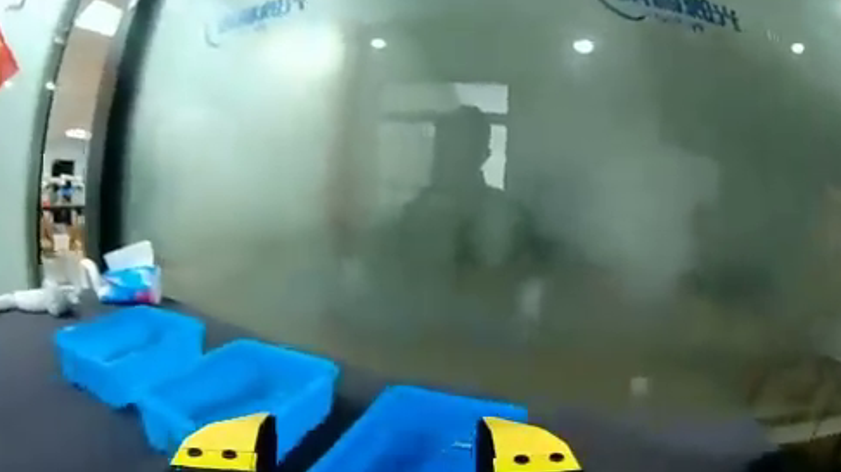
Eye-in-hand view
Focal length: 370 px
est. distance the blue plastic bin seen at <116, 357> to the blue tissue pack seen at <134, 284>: 224mm
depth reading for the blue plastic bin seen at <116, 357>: 354mm
